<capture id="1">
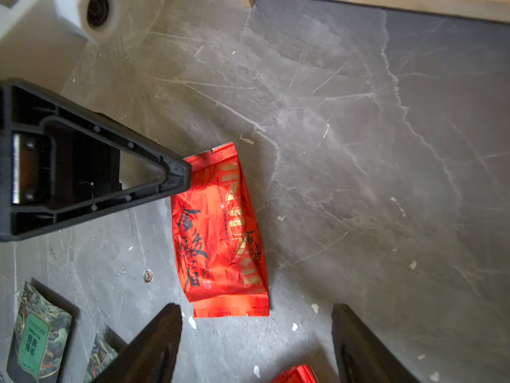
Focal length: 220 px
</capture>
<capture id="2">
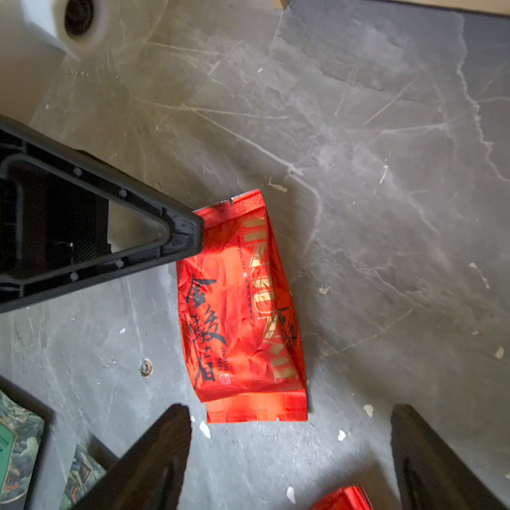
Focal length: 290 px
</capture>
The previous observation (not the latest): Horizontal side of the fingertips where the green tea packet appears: left
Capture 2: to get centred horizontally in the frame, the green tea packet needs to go right.
